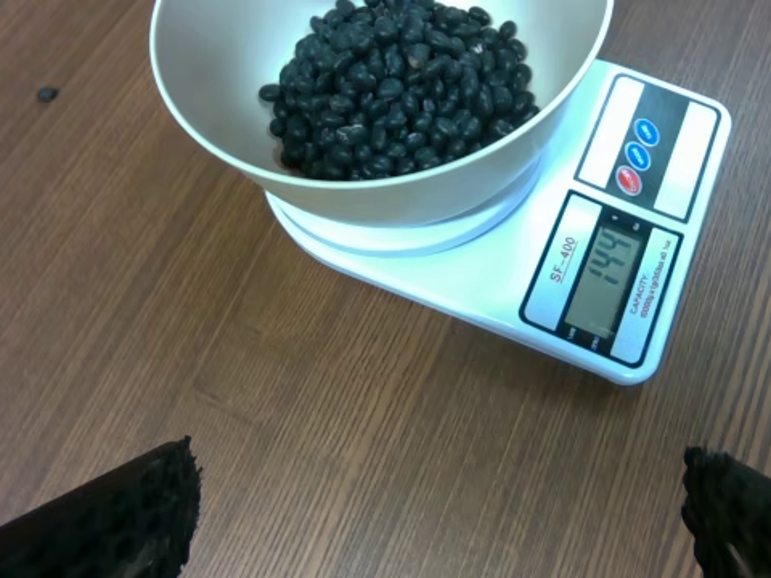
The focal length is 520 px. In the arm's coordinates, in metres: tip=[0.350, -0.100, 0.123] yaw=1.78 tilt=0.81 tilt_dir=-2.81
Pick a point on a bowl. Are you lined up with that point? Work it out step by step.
Bowl: pixel (220, 40)
Where the gripper would land if lowered vertically: (490, 477)
Error right in the image ≈ -0.107 m
Error up in the image ≈ 0.173 m
Image right, in the arm's axes = (cos(yaw), sin(yaw)) = (cos(1.78), sin(1.78)) = (-0.208, 0.978)
Image up, in the arm's axes = (-sin(yaw), cos(yaw)) = (-0.978, -0.208)
Move = error right * image right + error up * image up = -0.107 * (-0.208, 0.978) + 0.173 * (-0.978, -0.208) = (-0.147, -0.141) m
Target = tip + move = (0.350, -0.100) + (-0.147, -0.141) = (0.203, -0.241) m
Length of the move = sqrt((-0.147)^2 + (-0.141)^2) = 0.204 m
Lined up (within 0.02 m)? 0.204 >= 0.02, so no
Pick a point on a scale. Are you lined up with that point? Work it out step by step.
Scale: pixel (556, 267)
Where the gripper would land if lowered vertically: (490, 477)
Error right in the image ≈ 0.032 m
Error up in the image ≈ 0.087 m
Image right, in the arm's axes = (cos(yaw), sin(yaw)) = (cos(1.78), sin(1.78)) = (-0.208, 0.978)
Image up, in the arm's axes = (-sin(yaw), cos(yaw)) = (-0.978, -0.208)
Move = error right * image right + error up * image up = 0.032 * (-0.208, 0.978) + 0.087 * (-0.978, -0.208) = (-0.092, 0.013) m
Target = tip + move = (0.350, -0.100) + (-0.092, 0.013) = (0.258, -0.087) m
Length of the move = sqrt((-0.092)^2 + 0.013^2) = 0.093 m
Lined up (within 0.02 m)? 0.093 >= 0.02, so no
